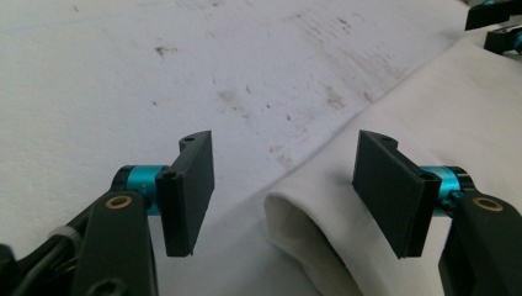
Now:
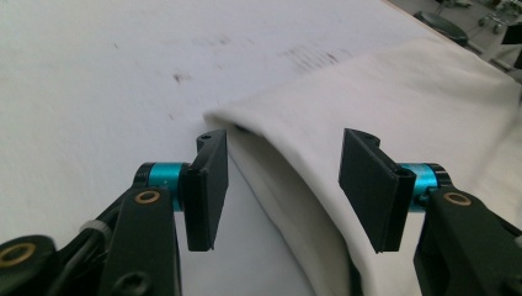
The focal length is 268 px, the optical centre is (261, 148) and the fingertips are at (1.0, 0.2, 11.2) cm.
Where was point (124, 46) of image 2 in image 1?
[88, 9]
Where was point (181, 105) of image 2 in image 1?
[167, 87]
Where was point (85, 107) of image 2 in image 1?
[36, 94]
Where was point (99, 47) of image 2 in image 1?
[53, 10]
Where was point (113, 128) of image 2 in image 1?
[77, 121]
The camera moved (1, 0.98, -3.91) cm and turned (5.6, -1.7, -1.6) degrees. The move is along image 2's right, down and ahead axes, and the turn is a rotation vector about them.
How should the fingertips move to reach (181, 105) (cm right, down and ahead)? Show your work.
Match in image 1: (167, 87)
Lens distortion: small
With the camera's turn undone = (167, 87) rotated by (-5.6, 1.7, 1.6) degrees = (179, 112)
Shift in y = 112 - 105 = 7 px, too small to triangulate
Depth by eye ≈ 19.1 cm
Right of the camera = (x - centre x) * depth / focal length = (181 - 261) * 19.1 / 268 = -5.7 cm
Down from the camera = (y - centre y) * depth / focal length = (105 - 148) * 19.1 / 268 = -3.1 cm
Offset = (right, down, depth) - fingertips = (-5.7, -3.1, 19.1) - (1.0, 0.2, 11.2) = (-6.7, -3.3, 7.9) cm
If I closed now, would that point be between the fingertips? no
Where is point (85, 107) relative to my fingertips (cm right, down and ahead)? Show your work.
Match in image 1: (36, 94)
Lens distortion: small
With the camera's turn undone = (36, 94) rotated by (-5.6, 1.7, 1.6) degrees = (54, 116)
Shift in x = 54 - 85 = -31 px
Pixels from centre = 54 - 261 = -207 px
Depth = (focal length * move right - pixels from centre * move ahead) / shift = (268 * 1 - (-207) * (-3.91)) / (-31) = (268 - 809.37) / (-31) = -541.37 / (-31) = 17.5 cm
Right of the camera = (x - centre x) * depth / focal length = (85 - 261) * 17.5 / 268 = -11.5 cm
Down from the camera = (y - centre y) * depth / focal length = (107 - 148) * 17.5 / 268 = -2.7 cm
Offset = (right, down, depth) - fingertips = (-11.5, -2.7, 17.5) - (1.0, 0.2, 11.2) = (-12.5, -2.9, 6.3) cm
If I closed now, would that point be between the fingertips? no
